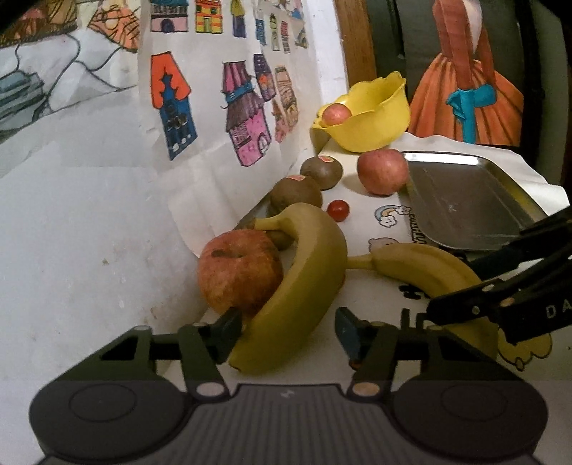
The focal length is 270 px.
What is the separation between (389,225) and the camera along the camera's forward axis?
27.2 cm

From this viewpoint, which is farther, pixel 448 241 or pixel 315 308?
pixel 448 241

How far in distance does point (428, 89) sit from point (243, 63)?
2.585 feet

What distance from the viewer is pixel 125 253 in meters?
0.136

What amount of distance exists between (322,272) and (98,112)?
16.1cm

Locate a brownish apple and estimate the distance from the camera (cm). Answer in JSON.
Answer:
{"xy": [240, 272], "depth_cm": 16.3}

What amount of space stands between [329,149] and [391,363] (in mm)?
524

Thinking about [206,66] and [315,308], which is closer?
[315,308]

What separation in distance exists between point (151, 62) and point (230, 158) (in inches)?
4.57

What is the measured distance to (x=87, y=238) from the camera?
0.360 feet

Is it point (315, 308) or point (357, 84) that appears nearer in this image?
point (315, 308)

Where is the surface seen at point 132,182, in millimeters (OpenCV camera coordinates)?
(-93, -39, 136)

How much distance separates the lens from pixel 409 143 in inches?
20.71

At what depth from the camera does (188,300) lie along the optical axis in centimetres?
19.0

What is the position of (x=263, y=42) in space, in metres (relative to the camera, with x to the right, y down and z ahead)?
(-0.030, -0.262, 0.264)

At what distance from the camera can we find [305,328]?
0.146 metres

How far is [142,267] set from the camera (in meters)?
0.149

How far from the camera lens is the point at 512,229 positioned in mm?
228
